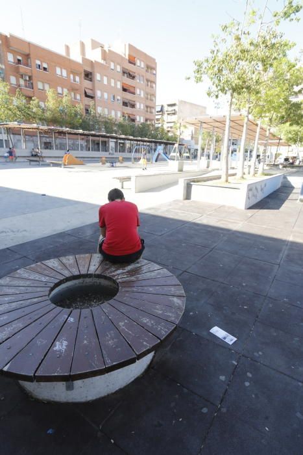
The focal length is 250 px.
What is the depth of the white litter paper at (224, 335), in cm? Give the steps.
Opposite edges: (211, 328), (234, 342)
Actual size ≈ 30.6 cm
Size in the image = √((234 − 211)² + (342 − 328)²) = 27 px
Depth = focal length × actual size / size in the image = 250 × 30.6 / 27 = 283.3 cm
